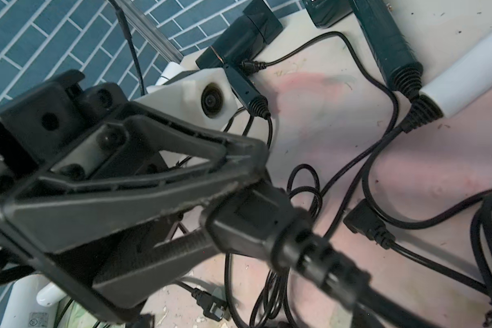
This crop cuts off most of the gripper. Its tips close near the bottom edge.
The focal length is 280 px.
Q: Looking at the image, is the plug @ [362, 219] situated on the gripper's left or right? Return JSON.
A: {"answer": "right"}
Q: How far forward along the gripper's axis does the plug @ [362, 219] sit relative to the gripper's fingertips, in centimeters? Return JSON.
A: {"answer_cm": 11.9}
